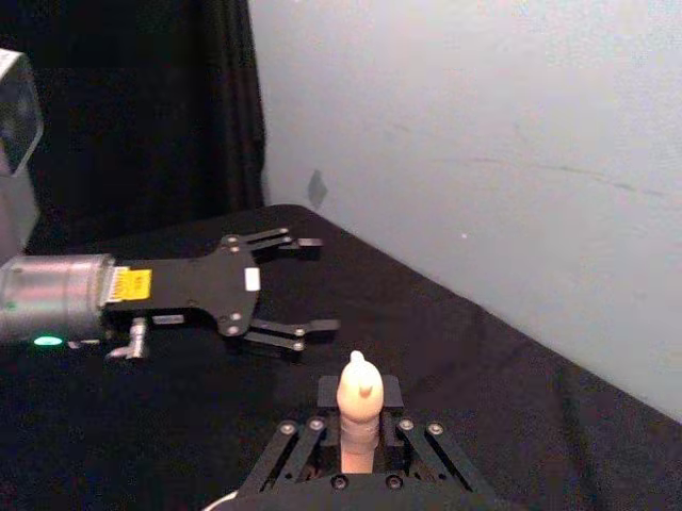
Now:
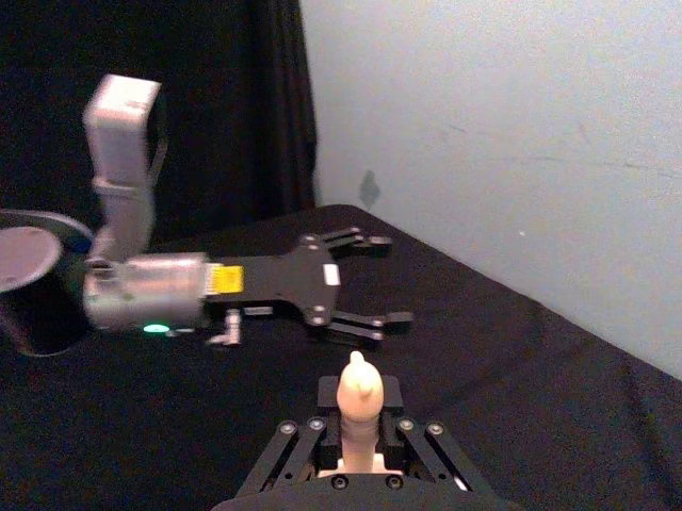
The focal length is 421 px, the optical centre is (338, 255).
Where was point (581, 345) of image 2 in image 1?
[519, 348]
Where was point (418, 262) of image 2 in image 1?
[362, 264]
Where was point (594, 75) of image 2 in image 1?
[531, 77]
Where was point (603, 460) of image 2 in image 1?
[536, 464]
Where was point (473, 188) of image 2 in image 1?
[417, 190]
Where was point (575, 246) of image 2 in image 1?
[514, 248]
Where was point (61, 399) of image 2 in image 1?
out of view
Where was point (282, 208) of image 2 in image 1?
[228, 208]
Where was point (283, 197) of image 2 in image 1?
[229, 197]
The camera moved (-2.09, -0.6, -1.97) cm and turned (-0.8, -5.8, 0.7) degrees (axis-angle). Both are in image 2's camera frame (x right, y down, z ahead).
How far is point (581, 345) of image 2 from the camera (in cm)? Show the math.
Match in image 1: (519, 348)
Lens distortion: small
Corrected for the turn = (519, 348) rotated by (0.8, 5.8, -0.7) degrees = (572, 344)
Parallax in x = 572 - 581 = -9 px, too small to triangulate
Depth by eye ≈ 42.0 cm
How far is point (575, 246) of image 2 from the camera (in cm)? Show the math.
Match in image 1: (514, 248)
Lens distortion: small
Corrected for the turn = (514, 248) rotated by (0.8, 5.8, -0.7) degrees = (566, 239)
Parallax in x = 566 - 575 = -9 px, too small to triangulate
Depth by eye ≈ 43.8 cm
